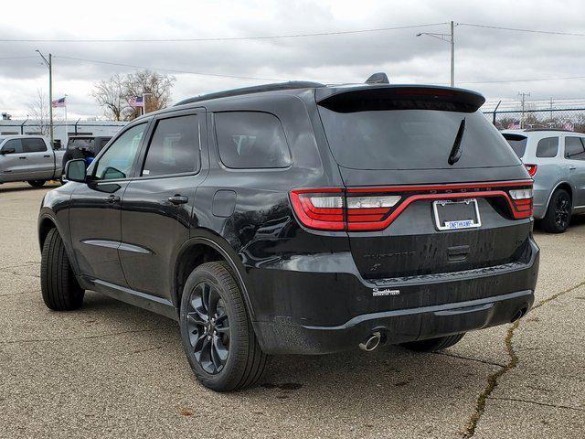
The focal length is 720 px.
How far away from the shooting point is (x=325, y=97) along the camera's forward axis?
3811 millimetres

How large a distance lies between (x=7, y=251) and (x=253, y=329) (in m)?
7.13

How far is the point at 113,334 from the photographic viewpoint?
18.1 ft

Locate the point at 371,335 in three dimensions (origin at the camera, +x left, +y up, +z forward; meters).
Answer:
(-0.39, -0.57, 3.59)

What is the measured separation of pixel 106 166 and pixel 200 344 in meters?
1.88

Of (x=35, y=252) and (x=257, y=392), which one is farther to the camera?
(x=35, y=252)

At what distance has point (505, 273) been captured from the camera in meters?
3.97

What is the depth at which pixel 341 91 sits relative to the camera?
12.5 feet

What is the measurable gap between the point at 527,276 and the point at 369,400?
1139mm

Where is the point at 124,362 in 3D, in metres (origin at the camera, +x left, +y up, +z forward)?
(1.11, -0.95, 4.79)

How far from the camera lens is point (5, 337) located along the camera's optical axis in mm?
5414

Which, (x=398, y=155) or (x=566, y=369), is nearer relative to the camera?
(x=398, y=155)

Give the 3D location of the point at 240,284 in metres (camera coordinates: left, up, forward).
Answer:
(0.28, -0.35, 3.87)

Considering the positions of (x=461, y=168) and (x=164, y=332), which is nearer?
(x=461, y=168)

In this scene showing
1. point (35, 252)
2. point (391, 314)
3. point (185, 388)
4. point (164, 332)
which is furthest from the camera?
point (35, 252)

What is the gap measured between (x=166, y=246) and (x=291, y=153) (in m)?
1.18

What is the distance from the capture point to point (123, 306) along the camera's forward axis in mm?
6500

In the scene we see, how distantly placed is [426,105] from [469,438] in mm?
1781

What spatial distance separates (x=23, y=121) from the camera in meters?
57.9

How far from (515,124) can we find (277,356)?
80.2 ft

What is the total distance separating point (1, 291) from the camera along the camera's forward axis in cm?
716

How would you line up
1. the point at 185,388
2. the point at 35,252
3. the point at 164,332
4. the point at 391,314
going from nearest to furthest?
the point at 391,314 < the point at 185,388 < the point at 164,332 < the point at 35,252

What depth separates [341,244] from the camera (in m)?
3.54
